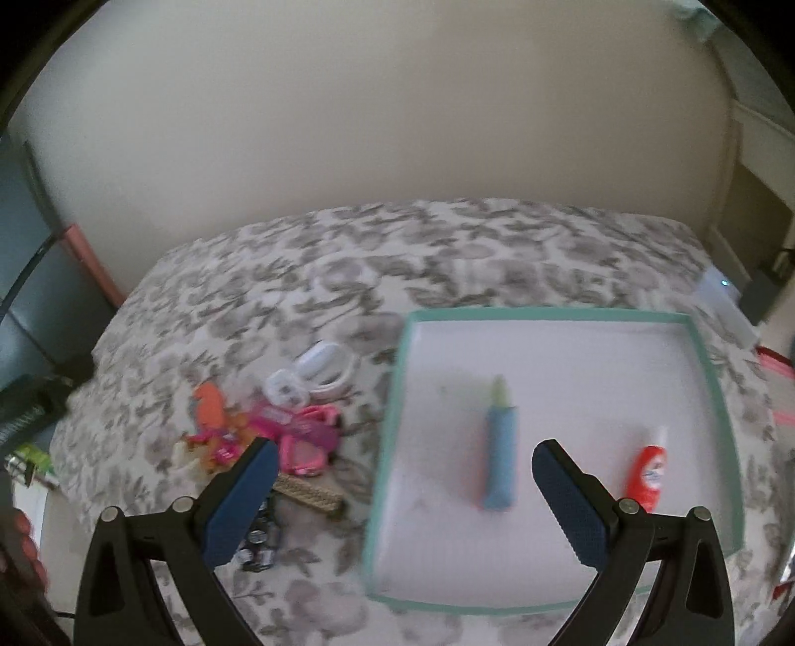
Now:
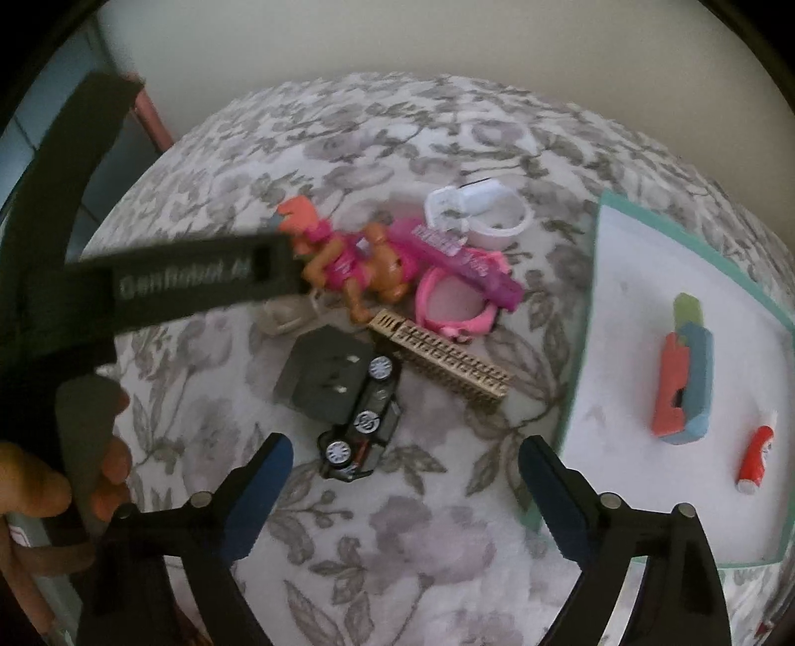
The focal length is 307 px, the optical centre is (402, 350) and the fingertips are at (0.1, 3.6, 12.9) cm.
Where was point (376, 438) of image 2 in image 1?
[267, 546]
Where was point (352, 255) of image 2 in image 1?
[225, 444]
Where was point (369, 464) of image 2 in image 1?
[266, 561]
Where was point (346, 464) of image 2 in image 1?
[252, 562]
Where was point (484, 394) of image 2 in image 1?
[325, 510]
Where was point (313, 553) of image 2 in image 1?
[258, 622]
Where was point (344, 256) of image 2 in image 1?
[222, 446]
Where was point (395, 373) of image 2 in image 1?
[270, 506]
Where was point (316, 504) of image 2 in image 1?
[253, 590]
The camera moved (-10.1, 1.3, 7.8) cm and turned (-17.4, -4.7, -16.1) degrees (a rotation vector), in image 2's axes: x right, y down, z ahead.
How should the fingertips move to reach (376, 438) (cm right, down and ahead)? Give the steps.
In image 1: (267, 546)
Lens distortion: too large to triangulate
Estimated depth ≈ 13.7 cm
Right of the camera ≈ -1.2 cm
Down from the camera ≈ 4.1 cm
From the fingertips = (right, down, depth) - fingertips = (-1.2, 4.1, 13.7) - (0.1, 3.6, 12.9) = (-1.3, 0.5, 0.8) cm
Between the fingers? maybe
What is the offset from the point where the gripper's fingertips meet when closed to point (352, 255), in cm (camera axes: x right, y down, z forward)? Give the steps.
In image 1: (225, 444)
Lens distortion: too large to triangulate
Estimated depth ≈ 14.8 cm
Right of the camera ≈ -2.6 cm
Down from the camera ≈ -4.8 cm
From the fingertips = (right, down, depth) - fingertips = (-2.6, -4.8, 14.8) - (0.1, 3.6, 12.9) = (-2.7, -8.4, 1.9) cm
Between the fingers? no
